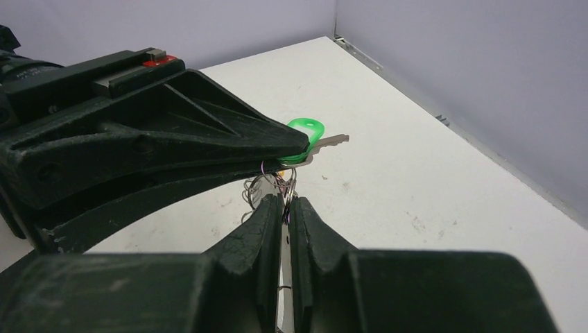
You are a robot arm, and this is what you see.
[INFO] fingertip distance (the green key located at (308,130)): 4.8cm
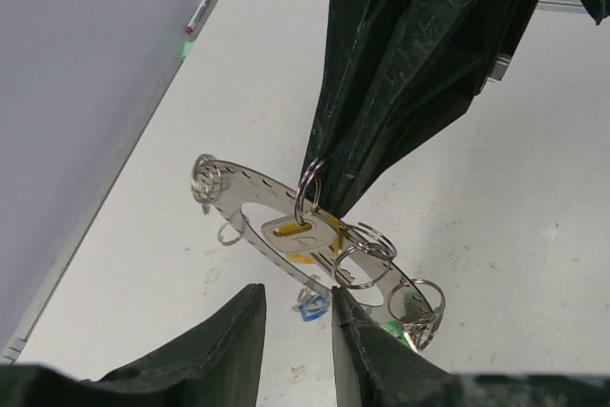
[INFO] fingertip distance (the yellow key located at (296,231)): 2.2cm
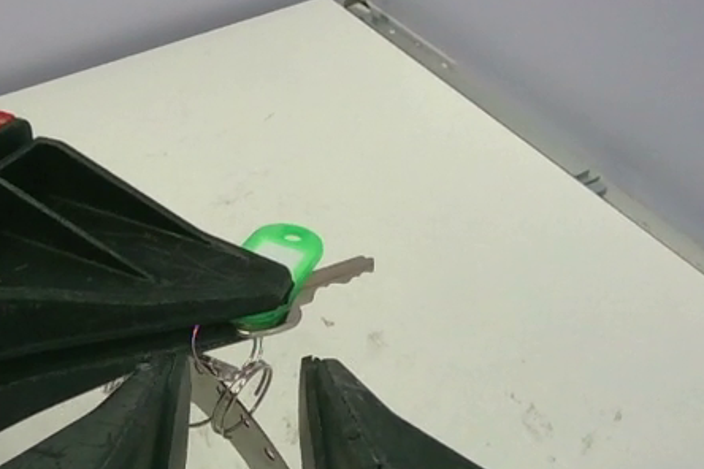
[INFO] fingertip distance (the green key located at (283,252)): 5.4cm
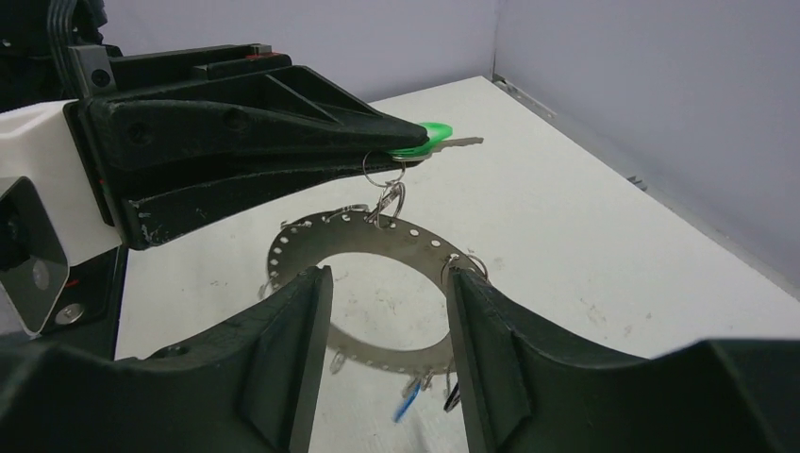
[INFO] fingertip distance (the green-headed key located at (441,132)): 8.1cm
